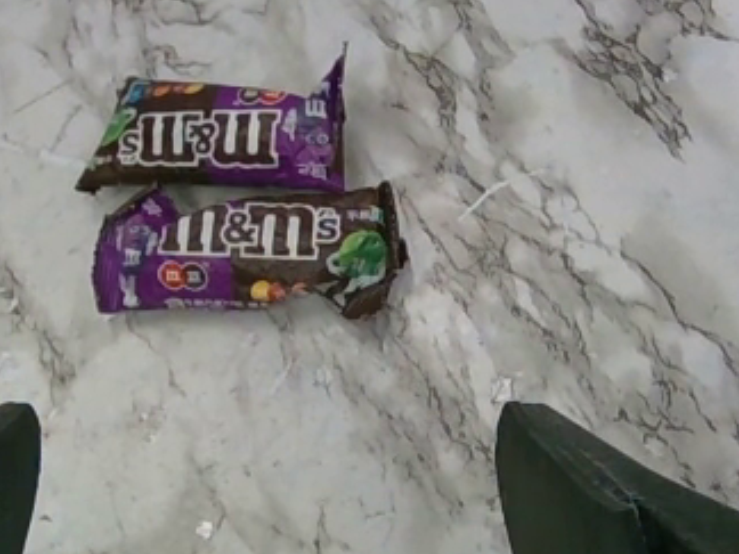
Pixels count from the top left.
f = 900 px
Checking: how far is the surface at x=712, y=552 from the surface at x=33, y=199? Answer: 14.6in
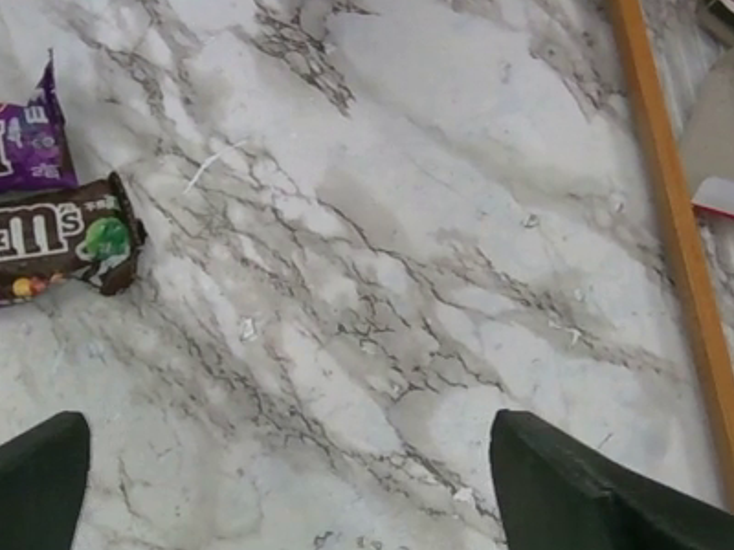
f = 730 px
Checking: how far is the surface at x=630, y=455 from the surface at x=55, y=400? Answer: 10.3in
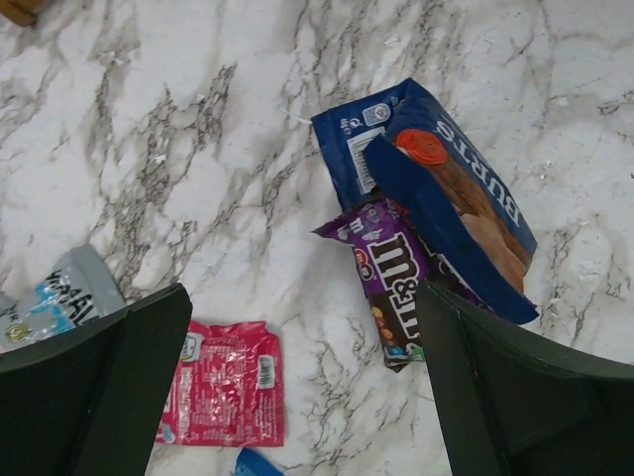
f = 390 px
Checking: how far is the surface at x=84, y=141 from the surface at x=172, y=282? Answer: 5.3in
